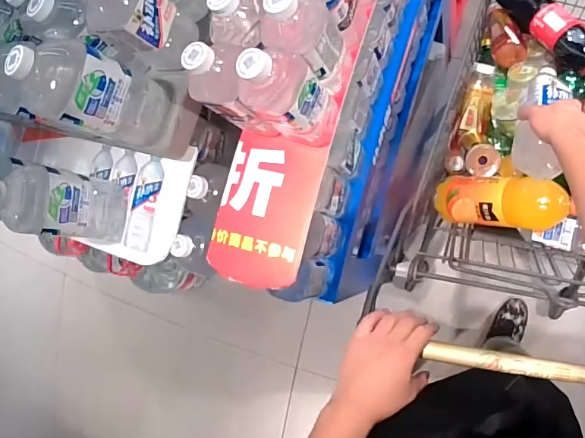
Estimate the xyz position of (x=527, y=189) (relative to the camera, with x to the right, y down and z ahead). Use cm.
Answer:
(36.5, -5.1, 66.4)

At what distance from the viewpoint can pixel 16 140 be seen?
752 millimetres

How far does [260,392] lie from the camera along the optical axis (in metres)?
1.555

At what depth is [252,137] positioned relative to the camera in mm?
612

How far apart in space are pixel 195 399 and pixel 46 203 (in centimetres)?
133.6

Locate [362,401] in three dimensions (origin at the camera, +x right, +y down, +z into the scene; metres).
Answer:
(0.073, 0.206, 0.496)

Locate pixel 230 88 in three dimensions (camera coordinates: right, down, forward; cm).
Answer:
(-7.1, -14.0, 48.8)

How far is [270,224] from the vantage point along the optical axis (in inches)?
23.39

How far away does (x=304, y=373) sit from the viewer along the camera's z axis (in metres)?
1.593

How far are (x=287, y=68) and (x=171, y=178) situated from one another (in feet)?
0.806

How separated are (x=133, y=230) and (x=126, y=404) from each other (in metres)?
1.469

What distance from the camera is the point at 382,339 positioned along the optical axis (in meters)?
0.549

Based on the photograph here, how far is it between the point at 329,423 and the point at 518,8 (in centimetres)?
85.1

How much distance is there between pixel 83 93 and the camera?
41.4 cm

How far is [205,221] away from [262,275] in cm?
12.5

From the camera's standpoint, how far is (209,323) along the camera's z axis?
5.228 feet

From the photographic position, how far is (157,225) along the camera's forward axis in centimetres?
61.9
